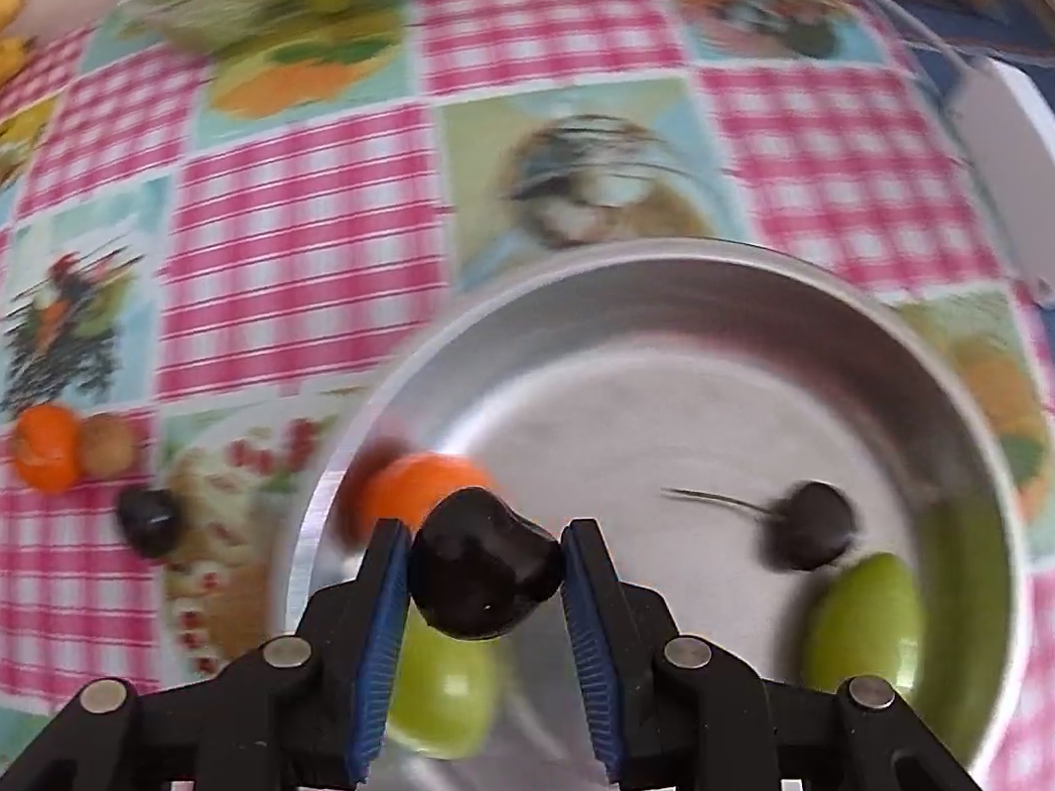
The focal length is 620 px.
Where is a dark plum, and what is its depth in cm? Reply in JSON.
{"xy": [488, 576], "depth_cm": 10.8}
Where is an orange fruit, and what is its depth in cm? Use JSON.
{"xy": [45, 445], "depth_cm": 19.6}
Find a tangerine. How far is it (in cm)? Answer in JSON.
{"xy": [418, 482], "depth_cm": 16.8}
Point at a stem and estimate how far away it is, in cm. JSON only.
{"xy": [719, 499], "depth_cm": 18.9}
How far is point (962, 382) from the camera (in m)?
0.190
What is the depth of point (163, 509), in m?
0.194
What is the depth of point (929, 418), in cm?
16.5
